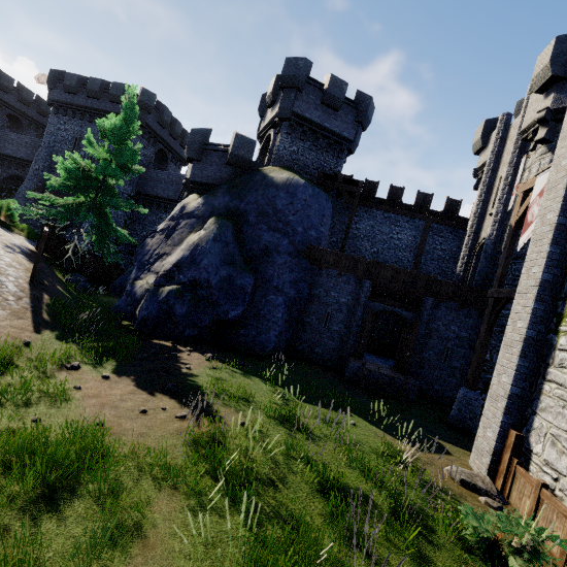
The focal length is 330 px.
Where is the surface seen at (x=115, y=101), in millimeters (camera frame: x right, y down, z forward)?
(-15831, -17244, 30703)

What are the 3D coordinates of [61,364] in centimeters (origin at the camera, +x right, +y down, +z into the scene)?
(-582, 211, 861)

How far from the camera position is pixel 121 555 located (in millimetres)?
3999

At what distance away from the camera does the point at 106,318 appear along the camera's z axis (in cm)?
1426

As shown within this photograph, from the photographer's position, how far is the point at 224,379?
413 inches

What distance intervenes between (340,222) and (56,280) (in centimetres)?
1778

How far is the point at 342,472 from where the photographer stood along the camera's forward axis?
6520 mm

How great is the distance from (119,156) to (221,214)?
20.3 ft

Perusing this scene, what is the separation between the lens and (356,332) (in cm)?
1676

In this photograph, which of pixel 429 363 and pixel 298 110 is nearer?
pixel 429 363

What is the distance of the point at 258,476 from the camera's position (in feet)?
20.6

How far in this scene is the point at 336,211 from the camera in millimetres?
24213

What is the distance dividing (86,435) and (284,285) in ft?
37.8

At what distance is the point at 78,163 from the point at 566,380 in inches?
844

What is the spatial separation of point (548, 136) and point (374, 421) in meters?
14.9

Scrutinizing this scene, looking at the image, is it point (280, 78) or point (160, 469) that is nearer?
point (160, 469)

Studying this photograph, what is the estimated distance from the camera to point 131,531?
3976 mm

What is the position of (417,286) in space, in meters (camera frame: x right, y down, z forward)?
(6.67, 0.10, 16.57)

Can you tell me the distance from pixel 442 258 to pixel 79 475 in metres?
23.5

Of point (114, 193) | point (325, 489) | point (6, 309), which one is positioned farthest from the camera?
point (114, 193)

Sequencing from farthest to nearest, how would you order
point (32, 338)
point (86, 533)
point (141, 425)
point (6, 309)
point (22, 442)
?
point (6, 309) > point (32, 338) > point (141, 425) > point (22, 442) > point (86, 533)

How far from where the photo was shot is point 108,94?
3114 cm

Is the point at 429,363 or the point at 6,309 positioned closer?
the point at 6,309
